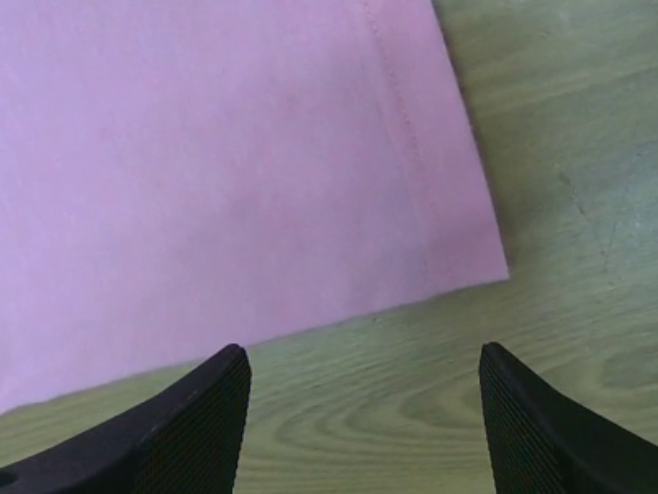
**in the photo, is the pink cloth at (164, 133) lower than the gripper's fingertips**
no

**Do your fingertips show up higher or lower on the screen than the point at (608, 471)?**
higher

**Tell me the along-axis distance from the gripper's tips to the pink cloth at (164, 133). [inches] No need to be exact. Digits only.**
3

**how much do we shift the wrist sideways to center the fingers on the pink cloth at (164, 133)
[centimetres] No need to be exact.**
left by 6

